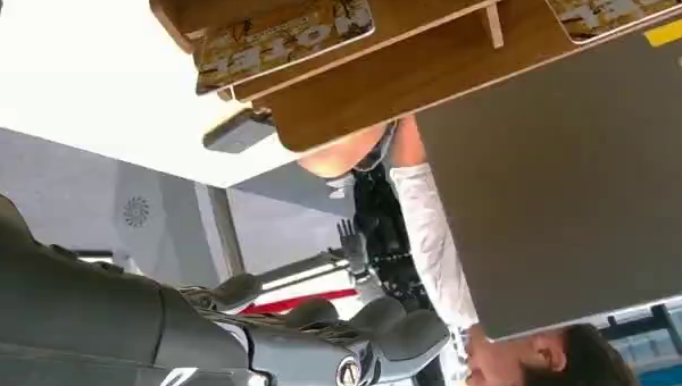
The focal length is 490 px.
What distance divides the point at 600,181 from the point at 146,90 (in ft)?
1.09

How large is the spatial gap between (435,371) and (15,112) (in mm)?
1914

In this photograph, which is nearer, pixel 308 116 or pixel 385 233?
pixel 308 116

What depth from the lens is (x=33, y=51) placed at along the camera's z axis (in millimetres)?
309

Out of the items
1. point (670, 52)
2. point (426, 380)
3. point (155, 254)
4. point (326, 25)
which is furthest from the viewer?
point (426, 380)

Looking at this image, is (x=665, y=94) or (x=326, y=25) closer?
(x=326, y=25)

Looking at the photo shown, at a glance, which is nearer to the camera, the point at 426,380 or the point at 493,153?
the point at 493,153

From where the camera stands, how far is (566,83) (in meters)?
0.29

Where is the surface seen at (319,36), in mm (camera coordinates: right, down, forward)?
(-6, -44, 138)

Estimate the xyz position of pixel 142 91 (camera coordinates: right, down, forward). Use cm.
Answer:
(-16.2, -8.3, 39.2)

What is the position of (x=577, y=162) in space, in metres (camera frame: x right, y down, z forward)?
(0.130, -0.017, 0.275)

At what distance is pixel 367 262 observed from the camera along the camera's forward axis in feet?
7.00

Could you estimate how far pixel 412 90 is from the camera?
0.20m

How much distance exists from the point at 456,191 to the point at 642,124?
0.10 meters

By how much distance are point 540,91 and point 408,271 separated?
1.90m

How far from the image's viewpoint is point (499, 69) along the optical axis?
0.19 metres

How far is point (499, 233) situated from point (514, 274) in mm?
24

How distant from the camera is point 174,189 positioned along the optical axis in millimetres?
1565

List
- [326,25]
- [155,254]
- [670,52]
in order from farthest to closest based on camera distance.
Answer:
1. [155,254]
2. [670,52]
3. [326,25]

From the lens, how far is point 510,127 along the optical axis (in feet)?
0.97

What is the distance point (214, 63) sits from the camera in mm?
148

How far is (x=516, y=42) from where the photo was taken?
0.627ft

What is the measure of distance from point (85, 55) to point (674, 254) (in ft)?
1.21
